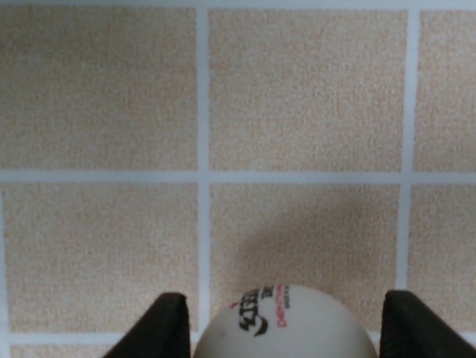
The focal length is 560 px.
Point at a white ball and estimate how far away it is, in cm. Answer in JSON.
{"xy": [284, 351], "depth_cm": 9.8}
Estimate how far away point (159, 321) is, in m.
0.100
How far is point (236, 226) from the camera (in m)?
0.135
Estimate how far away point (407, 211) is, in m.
0.136
